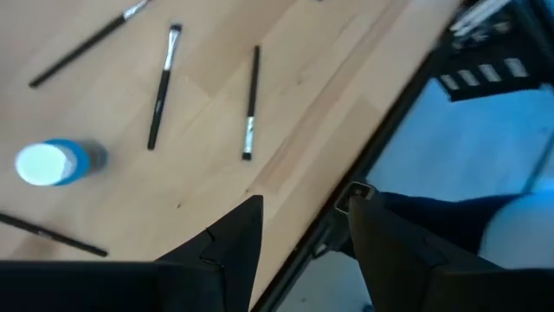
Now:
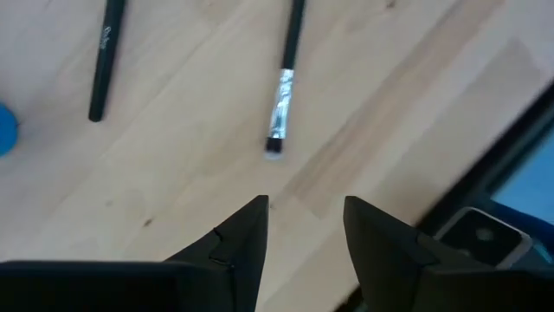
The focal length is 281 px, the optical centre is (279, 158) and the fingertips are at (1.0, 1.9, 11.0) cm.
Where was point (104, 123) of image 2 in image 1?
[155, 150]
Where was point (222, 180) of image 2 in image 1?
[220, 178]
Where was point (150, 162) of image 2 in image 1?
[180, 170]
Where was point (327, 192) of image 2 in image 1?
[278, 180]
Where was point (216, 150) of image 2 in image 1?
[216, 161]
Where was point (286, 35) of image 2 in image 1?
[248, 100]
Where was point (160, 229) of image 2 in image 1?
[187, 209]
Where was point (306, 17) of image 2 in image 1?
[258, 91]
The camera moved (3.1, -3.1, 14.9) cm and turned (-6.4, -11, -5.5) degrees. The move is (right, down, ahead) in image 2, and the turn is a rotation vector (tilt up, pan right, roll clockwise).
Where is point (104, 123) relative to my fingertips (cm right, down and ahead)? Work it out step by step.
Same point in image 1: (155, 150)
Lens distortion: small
Without the rotation = (155, 150) rotated by (6.4, 11, 5.5) degrees = (217, 111)
Disparity in x = 217 − 104 = 113 px
Pixels from centre = 217 − 279 = -62 px
Depth = (focal length × move right − pixels from centre × move ahead) / disparity = (281 × 3.1 − (-62) × 14.9) / 113 = (871.1 − (-923.8)) / 113 = 1794.9 / 113 = 15.9 cm
Right of the camera = (x − centre x) × depth / focal length = (104 − 279) × 15.9 / 281 = -9.9 cm
Down from the camera = (y − centre y) × depth / focal length = (123 − 158) × 15.9 / 281 = -2.0 cm
Offset = (right, down, depth) − fingertips = (-9.9, -2.0, 15.9) − (1.0, 1.9, 11.0) = (-10.9, -3.9, 4.9) cm
If I closed now, would that point be between the fingertips? no
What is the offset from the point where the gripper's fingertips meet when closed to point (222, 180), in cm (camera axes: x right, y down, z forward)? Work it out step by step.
Same point in image 1: (220, 178)
Lens distortion: small
Without the rotation = (220, 178) rotated by (6.4, 11, 5.5) degrees = (275, 143)
Disparity in x = 275 − 222 = 53 px
Pixels from centre = 275 − 279 = -4 px
Depth = (focal length × move right − pixels from centre × move ahead) / disparity = (281 × 3.1 − (-4) × 14.9) / 53 = (871.1 − (-59.6)) / 53 = 930.7 / 53 = 17.6 cm
Right of the camera = (x − centre x) × depth / focal length = (222 − 279) × 17.6 / 281 = -3.6 cm
Down from the camera = (y − centre y) × depth / focal length = (180 − 158) × 17.6 / 281 = 1.4 cm
Offset = (right, down, depth) − fingertips = (-3.6, 1.4, 17.6) − (1.0, 1.9, 11.0) = (-4.6, -0.5, 6.6) cm
If I closed now, would that point be between the fingertips? no
